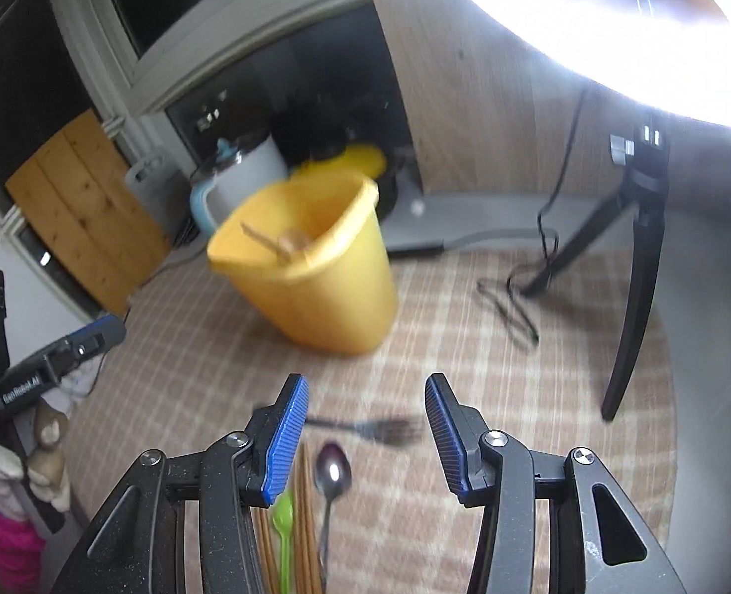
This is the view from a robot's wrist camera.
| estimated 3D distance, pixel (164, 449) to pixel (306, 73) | 24.7 inches. |
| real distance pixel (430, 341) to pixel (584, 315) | 6.1 inches. |
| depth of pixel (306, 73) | 17.2 inches. |
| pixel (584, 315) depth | 9.4 inches. |
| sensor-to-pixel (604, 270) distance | 10.1 inches. |
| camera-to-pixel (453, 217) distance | 15.3 inches. |
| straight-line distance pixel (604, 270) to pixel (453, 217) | 8.2 inches. |
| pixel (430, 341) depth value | 11.0 inches. |
